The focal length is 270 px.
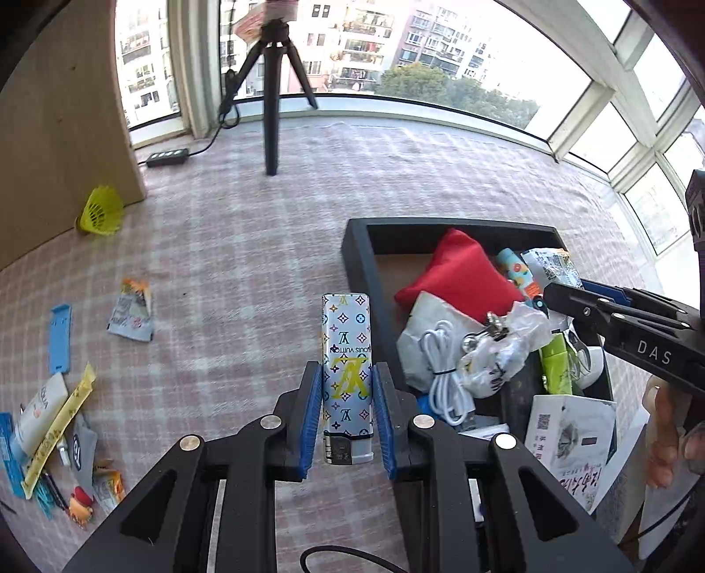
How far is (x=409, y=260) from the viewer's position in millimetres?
274

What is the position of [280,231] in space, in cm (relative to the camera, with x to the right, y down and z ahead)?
(-6.8, -6.8, 26.2)

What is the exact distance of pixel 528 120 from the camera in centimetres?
46.7

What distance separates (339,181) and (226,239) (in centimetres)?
15.0

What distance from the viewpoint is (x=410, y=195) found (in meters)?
0.320

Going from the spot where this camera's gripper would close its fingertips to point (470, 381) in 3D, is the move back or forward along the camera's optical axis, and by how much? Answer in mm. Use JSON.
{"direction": "forward", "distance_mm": 51}

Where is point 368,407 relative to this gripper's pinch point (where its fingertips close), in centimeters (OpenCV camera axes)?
(0.9, 1.3, -1.8)

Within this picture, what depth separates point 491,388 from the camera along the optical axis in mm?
174

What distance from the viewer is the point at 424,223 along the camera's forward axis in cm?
24.1

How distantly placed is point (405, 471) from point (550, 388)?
0.706 ft

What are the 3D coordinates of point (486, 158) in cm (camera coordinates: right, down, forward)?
(25.8, -26.3, 41.1)

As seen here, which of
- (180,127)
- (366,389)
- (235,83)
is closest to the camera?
(366,389)

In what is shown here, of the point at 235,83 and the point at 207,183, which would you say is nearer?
the point at 235,83

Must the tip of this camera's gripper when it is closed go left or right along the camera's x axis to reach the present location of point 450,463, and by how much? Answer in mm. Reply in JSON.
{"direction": "right", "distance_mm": 27}

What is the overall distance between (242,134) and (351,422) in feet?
1.267

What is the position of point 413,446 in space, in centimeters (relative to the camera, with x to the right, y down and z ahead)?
(1.9, 4.3, 7.0)

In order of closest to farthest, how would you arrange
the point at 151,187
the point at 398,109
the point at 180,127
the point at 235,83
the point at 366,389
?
the point at 366,389
the point at 235,83
the point at 151,187
the point at 180,127
the point at 398,109

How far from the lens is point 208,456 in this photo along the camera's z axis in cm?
6.2

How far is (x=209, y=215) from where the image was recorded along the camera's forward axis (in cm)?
25.5

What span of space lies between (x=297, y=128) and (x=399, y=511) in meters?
0.478

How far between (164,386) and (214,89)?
373 mm

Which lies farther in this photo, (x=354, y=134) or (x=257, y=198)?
(x=354, y=134)

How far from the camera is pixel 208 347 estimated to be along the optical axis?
0.206 m

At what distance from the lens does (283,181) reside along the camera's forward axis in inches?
11.41

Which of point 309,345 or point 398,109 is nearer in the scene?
point 309,345

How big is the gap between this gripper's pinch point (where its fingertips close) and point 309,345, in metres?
0.099

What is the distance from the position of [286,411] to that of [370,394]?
0.142ft
